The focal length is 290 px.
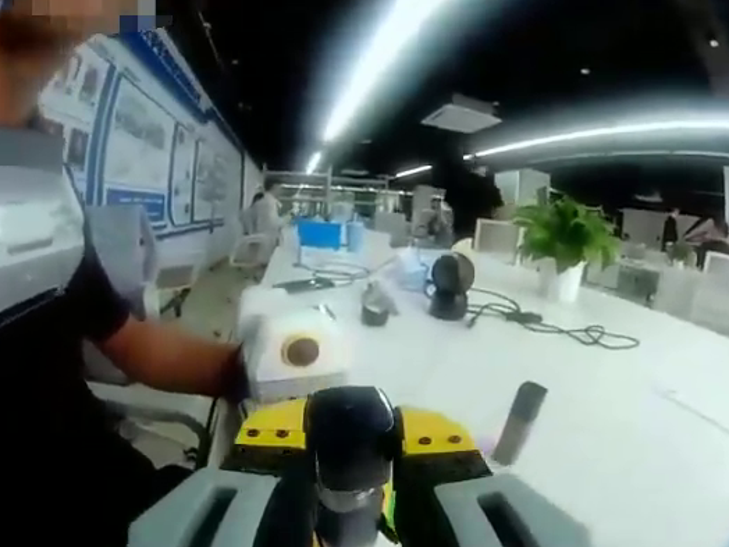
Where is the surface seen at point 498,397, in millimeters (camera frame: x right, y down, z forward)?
(172, 161, 329)

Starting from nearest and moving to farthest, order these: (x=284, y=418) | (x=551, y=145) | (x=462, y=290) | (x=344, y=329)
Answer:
(x=284, y=418)
(x=344, y=329)
(x=462, y=290)
(x=551, y=145)

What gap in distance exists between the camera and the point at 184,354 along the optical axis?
0.977ft

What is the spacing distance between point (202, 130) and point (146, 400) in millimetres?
3545

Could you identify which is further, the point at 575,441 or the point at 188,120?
the point at 188,120

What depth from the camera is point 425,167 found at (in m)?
5.231

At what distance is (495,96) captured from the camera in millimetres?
2965

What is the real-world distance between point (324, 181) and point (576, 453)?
5.600m

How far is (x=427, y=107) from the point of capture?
3673 millimetres

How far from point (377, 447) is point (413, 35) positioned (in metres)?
3.068

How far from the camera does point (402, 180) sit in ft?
17.854

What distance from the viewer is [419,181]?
17.430ft

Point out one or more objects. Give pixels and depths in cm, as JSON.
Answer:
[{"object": "cap", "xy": [352, 439], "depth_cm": 8.8}]

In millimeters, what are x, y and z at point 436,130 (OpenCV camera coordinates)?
(1194, -2376, 4390)

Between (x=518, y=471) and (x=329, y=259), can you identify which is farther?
(x=329, y=259)

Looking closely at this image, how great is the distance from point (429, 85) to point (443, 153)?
2.014m

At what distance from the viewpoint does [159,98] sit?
1.645 metres

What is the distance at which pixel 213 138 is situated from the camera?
10.876 feet
